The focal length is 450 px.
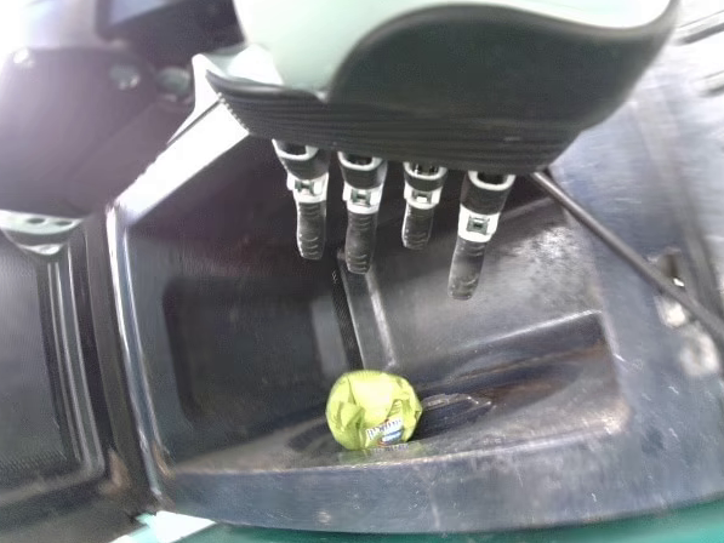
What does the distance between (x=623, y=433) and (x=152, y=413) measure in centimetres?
29.6

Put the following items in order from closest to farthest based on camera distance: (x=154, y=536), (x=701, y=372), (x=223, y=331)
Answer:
(x=701, y=372) < (x=154, y=536) < (x=223, y=331)

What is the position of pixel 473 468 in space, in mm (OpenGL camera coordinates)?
(43, -78, -165)

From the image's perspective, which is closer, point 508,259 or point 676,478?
point 676,478

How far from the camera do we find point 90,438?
10.43 inches

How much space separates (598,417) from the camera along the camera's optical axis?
0.491 feet

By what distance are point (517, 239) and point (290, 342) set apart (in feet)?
0.84

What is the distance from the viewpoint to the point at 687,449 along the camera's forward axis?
0.394 ft

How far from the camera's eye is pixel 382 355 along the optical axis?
1.773ft

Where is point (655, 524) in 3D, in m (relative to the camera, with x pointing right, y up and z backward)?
(0.107, -0.095, -0.130)

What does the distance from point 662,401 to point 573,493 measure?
1.86 inches

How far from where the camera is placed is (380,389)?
25.2cm

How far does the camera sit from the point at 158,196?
0.984 ft

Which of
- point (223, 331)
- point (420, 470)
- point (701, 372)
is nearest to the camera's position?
point (701, 372)

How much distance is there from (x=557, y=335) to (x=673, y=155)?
1.133ft

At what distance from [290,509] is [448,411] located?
134 millimetres

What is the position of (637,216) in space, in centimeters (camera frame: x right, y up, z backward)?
(9.2, 1.9, -13.3)

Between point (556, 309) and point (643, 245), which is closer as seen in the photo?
point (643, 245)

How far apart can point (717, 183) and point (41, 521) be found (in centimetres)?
35.3

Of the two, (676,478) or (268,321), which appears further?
(268,321)

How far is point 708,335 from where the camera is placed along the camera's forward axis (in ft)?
0.39

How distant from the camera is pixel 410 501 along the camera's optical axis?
7.11 inches

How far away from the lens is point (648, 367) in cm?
13.0
